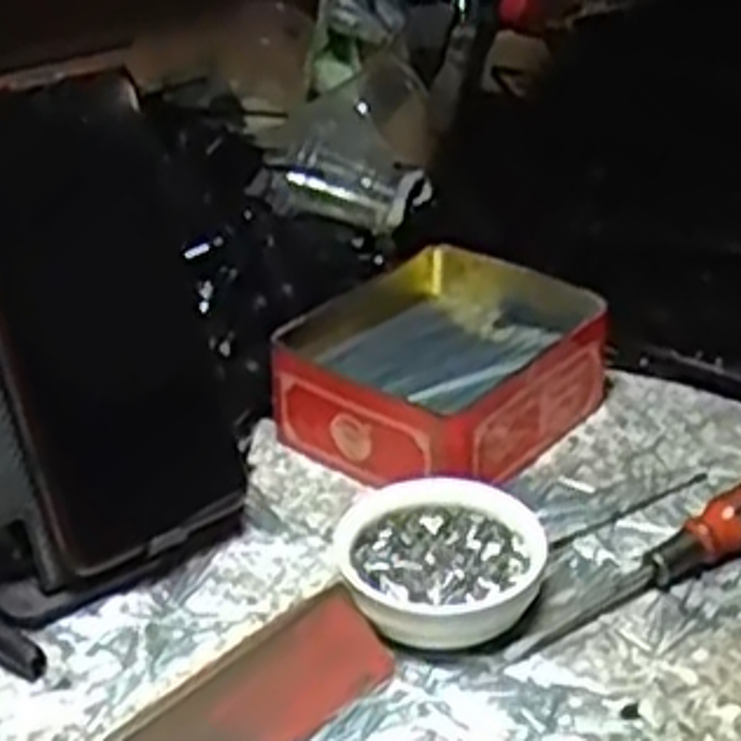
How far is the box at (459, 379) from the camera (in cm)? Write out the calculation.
Edge pixels: (270, 369), (605, 371)
Real size ≈ 14.2 cm
Size in pixels = √((605 − 270)² + (371 − 369)²) = 335 px
Focal length ≈ 1350 px
Depth = focal length × real size ÷ size in pixels = 1350 × 14.2 ÷ 335 = 57.2 cm
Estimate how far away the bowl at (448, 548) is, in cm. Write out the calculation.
Edge pixels: (331, 557), (548, 557)
Real size ≈ 7.6 cm
Size in pixels = 548 − 331 = 217 px
Depth = focal length × real size ÷ size in pixels = 1350 × 7.6 ÷ 217 = 47.3 cm
